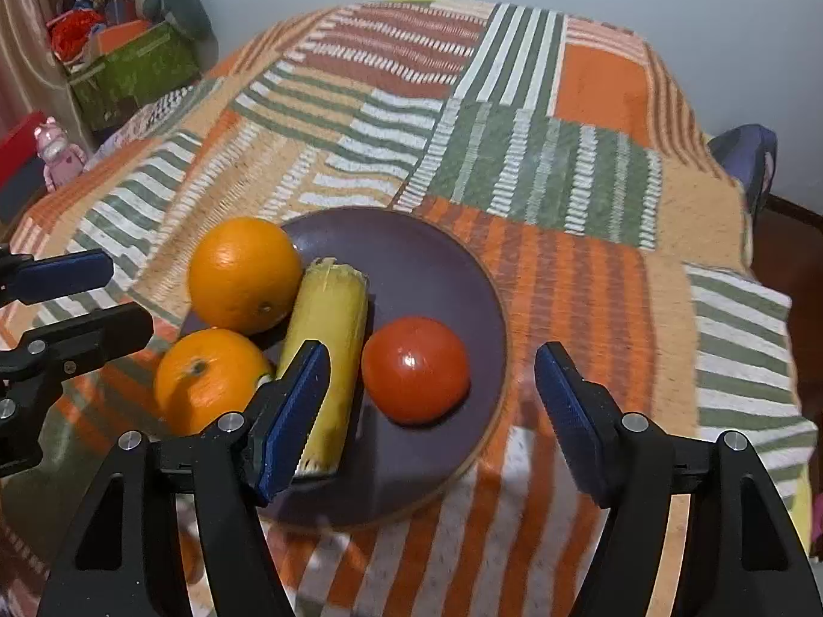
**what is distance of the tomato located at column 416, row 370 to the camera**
148 millimetres

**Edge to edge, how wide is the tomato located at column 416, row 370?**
47 millimetres

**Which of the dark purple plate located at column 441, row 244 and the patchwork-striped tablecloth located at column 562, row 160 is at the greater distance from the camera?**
the patchwork-striped tablecloth

